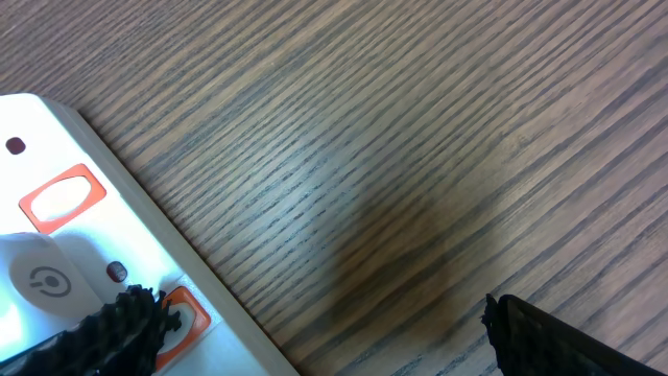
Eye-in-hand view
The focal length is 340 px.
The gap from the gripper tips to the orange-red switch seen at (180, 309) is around 49 mm.
